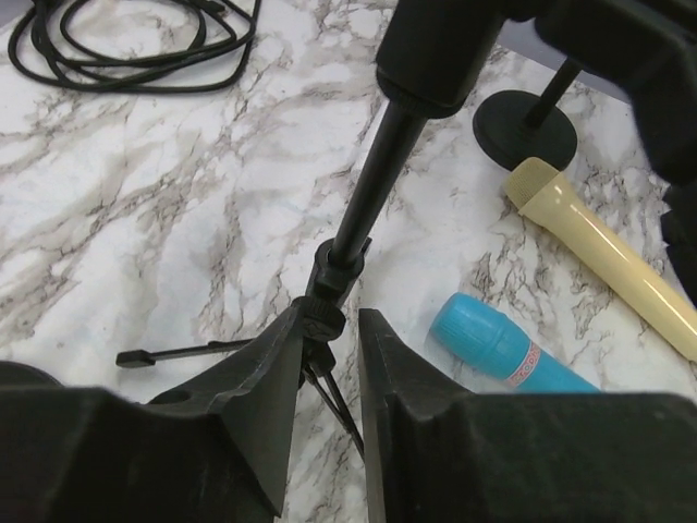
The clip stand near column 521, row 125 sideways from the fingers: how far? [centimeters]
right: 18.0
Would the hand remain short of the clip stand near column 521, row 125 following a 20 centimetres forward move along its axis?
Yes
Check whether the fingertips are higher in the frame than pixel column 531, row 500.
Yes
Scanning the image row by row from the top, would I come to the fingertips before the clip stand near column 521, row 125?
No
